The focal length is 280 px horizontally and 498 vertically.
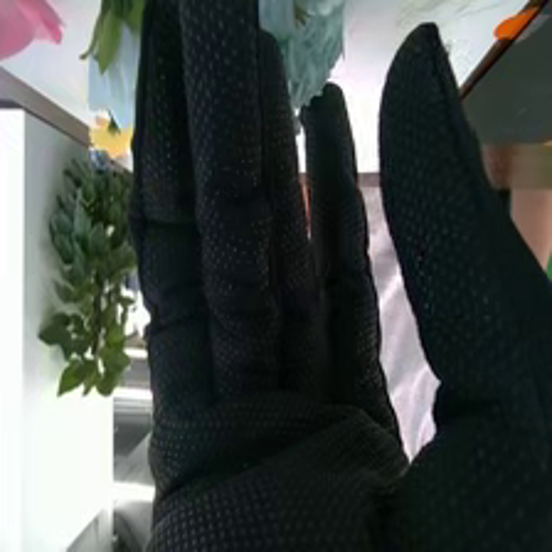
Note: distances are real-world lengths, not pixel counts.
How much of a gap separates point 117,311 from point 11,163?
3.104 ft

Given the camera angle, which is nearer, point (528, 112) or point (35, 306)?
point (528, 112)

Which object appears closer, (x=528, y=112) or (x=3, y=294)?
(x=528, y=112)

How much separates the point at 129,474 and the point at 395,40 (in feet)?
11.78

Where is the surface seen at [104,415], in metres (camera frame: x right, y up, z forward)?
(-1.721, -0.786, 2.730)

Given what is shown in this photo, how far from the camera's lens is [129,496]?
2.98 m

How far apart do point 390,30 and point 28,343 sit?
8.864 feet

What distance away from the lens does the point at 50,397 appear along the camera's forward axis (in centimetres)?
219.1

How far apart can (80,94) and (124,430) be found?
11.483 feet

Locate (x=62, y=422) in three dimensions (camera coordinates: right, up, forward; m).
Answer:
(-1.803, -0.698, 2.301)

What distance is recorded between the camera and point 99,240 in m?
2.31

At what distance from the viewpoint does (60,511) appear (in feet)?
7.58

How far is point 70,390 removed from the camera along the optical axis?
227.7 cm

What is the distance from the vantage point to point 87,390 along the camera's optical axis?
7.708ft

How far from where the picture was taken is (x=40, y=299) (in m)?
2.10

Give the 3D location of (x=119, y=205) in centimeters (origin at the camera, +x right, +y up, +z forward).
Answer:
(-138.7, 33.4, 240.8)

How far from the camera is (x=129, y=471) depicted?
303.4cm

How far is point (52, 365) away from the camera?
7.236 ft

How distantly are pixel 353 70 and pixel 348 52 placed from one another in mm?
12

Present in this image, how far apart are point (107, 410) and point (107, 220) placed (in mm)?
1113

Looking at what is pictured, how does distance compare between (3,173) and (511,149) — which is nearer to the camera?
(511,149)
